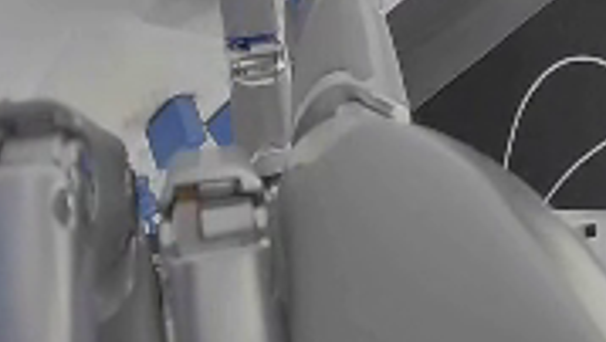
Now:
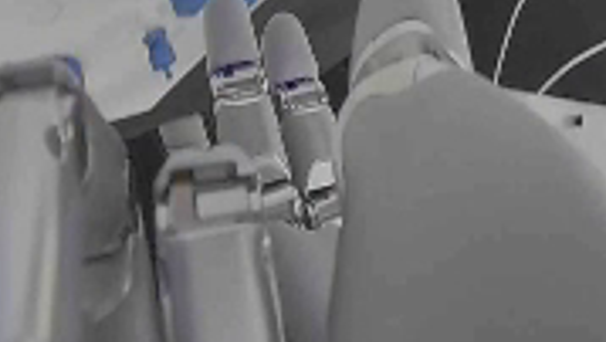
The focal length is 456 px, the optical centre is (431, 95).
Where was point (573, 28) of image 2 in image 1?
[574, 131]
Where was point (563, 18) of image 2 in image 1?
[563, 122]
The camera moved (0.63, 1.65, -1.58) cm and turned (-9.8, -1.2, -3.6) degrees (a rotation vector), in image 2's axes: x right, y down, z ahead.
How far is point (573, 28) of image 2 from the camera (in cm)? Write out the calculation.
Match in image 1: (574, 131)
Lens distortion: too large to triangulate
Estimated depth ≈ 83.5 cm
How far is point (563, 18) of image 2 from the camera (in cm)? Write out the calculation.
Match in image 1: (563, 122)
Lens distortion: too large to triangulate
Estimated depth ≈ 83.1 cm
